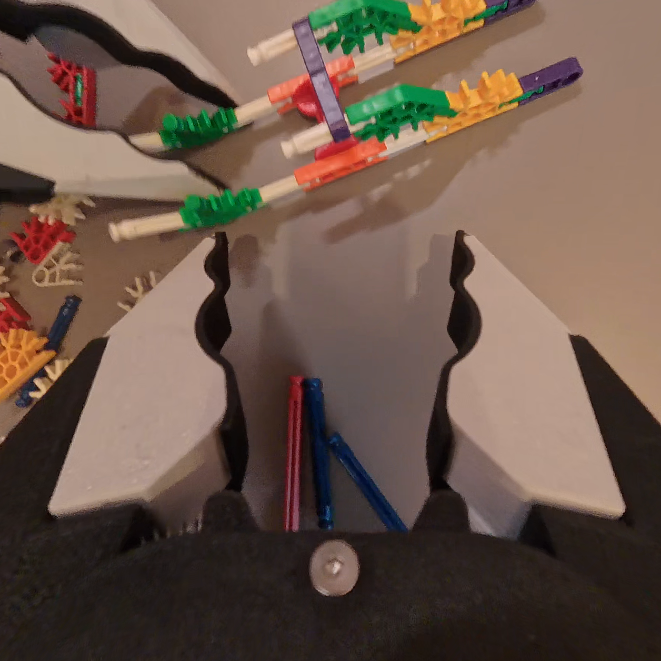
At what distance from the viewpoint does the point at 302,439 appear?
179 mm

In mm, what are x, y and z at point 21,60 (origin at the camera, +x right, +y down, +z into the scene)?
(-165, -146, 213)

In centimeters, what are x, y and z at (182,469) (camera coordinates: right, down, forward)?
(-2.2, 2.0, 6.8)

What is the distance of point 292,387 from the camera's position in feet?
0.568

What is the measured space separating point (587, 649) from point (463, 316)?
67mm

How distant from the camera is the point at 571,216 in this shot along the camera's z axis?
0.151 m

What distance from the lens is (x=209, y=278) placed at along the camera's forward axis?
0.344 feet

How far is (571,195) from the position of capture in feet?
0.496

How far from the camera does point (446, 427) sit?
0.247ft

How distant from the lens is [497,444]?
0.070 m

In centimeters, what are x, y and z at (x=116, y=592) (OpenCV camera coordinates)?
(-2.4, 2.8, 5.2)

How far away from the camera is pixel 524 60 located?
153 millimetres

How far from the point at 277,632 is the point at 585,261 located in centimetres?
15.3

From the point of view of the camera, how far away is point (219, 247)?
0.119m
